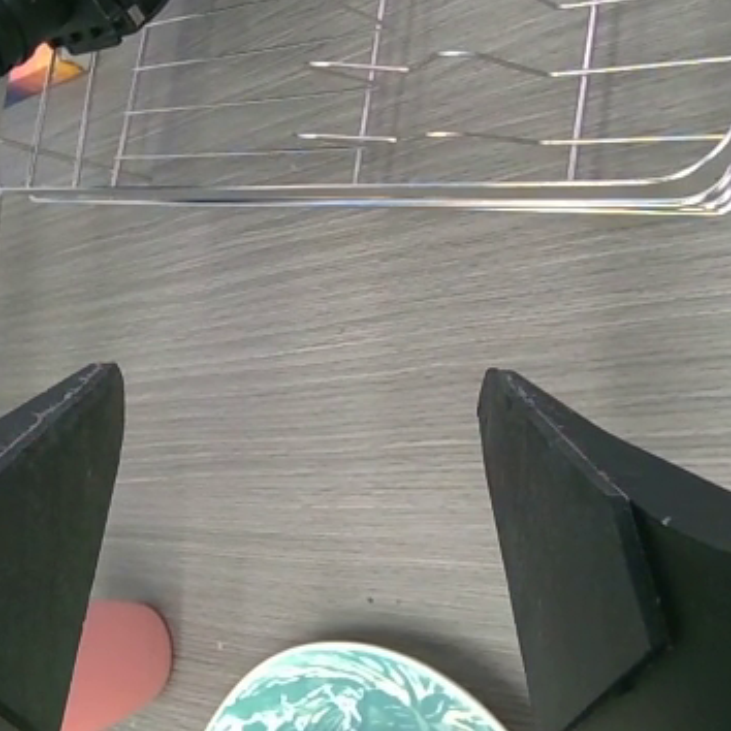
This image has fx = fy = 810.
(1) Where would the rack at (558, 48) land, bottom or top, once the image is given a quarter-turn counterclockwise?
Solution: Top.
(2) Starting from the centre of the picture, which direction leads toward the rack at (558, 48), left or right?
Solution: Right.
